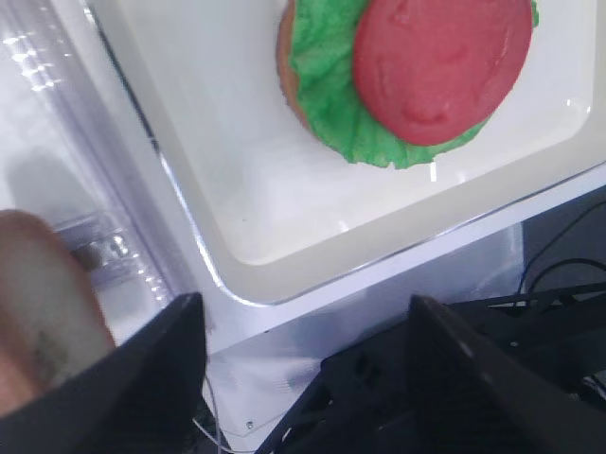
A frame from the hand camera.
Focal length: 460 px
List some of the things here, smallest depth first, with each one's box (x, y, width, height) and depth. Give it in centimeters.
brown object: [0, 211, 115, 204], 15.7 cm
brown object: [276, 0, 33, 130], 19.8 cm
clear plastic container: [0, 0, 193, 342], 20.0 cm
white tray: [94, 0, 509, 303], 24.2 cm

